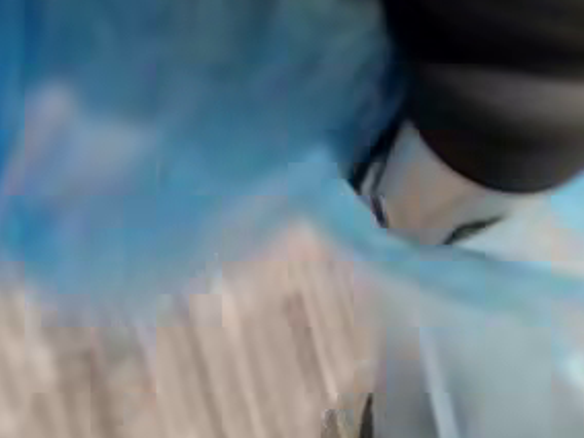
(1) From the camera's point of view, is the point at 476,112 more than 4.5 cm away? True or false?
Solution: true
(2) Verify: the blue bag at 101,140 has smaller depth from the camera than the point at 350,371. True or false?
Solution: true
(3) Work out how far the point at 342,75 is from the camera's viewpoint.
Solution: Seen from the camera, the point at 342,75 lies at a depth of 8.0 cm.
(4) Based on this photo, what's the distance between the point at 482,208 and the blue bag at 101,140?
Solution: The point at 482,208 and the blue bag at 101,140 are 6.0 cm apart.
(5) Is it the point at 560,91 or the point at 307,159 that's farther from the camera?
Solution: Of the pair the point at 560,91 and the point at 307,159, the one farther out is the point at 307,159.
